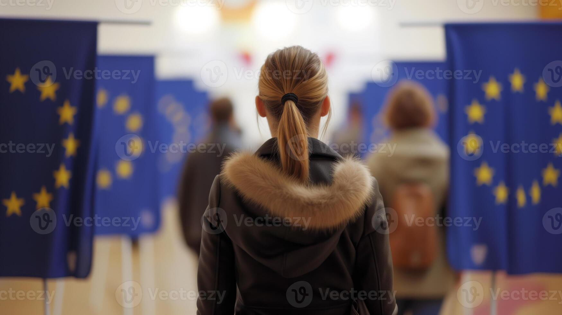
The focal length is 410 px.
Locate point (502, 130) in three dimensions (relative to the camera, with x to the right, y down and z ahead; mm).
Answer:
(1023, -122, 1882)

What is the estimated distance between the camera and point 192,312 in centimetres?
296

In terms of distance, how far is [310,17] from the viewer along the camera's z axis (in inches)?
208

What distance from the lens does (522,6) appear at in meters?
4.43

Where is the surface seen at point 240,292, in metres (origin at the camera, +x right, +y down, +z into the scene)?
(-0.11, 0.36, 1.09)

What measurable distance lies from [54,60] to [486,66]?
6.36 ft

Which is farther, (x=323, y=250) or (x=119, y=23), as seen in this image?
(x=119, y=23)

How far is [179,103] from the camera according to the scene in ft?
11.0

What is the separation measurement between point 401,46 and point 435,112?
2.69 m

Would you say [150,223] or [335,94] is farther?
[335,94]

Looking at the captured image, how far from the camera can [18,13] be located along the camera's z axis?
165 inches

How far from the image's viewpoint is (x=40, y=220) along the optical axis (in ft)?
5.86

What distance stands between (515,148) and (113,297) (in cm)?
299

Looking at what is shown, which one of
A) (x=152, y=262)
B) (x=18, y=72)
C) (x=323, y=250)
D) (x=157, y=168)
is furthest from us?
(x=152, y=262)

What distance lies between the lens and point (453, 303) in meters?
3.04

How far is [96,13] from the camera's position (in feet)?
15.9

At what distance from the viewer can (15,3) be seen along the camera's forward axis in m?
4.20

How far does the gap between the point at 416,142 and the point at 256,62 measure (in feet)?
12.3

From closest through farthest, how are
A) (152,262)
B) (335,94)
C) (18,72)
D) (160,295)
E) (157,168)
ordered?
(18,72)
(157,168)
(160,295)
(152,262)
(335,94)

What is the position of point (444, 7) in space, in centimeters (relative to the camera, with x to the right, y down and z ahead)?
(193, -177, 481)

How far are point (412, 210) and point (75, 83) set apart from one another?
5.31ft

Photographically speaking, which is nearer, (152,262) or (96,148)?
(96,148)

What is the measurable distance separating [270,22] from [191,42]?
1092 mm
